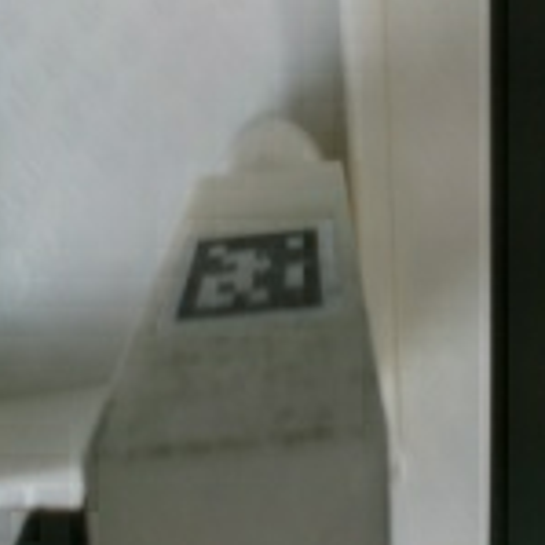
Find the depth of the spot at pixel x=404, y=524. (Unit: inches) Use a full sentence.
=> Seen from the camera, the spot at pixel x=404, y=524 lies at a depth of 5.1 inches.
Find the depth of the leg at x=250, y=389. (Unit: inches) Use a full sentence.
=> Seen from the camera, the leg at x=250, y=389 lies at a depth of 2.4 inches.
Find the depth of the spot at pixel x=12, y=195. (Unit: inches) Use a full sentence.
=> Seen from the camera, the spot at pixel x=12, y=195 lies at a depth of 5.7 inches.
Find the depth of the spot at pixel x=459, y=78. (Unit: inches) Use a full sentence.
=> Seen from the camera, the spot at pixel x=459, y=78 lies at a depth of 4.4 inches.
Find the depth of the spot at pixel x=53, y=433. (Unit: inches) Use a full sentence.
=> Seen from the camera, the spot at pixel x=53, y=433 lies at a depth of 5.6 inches.
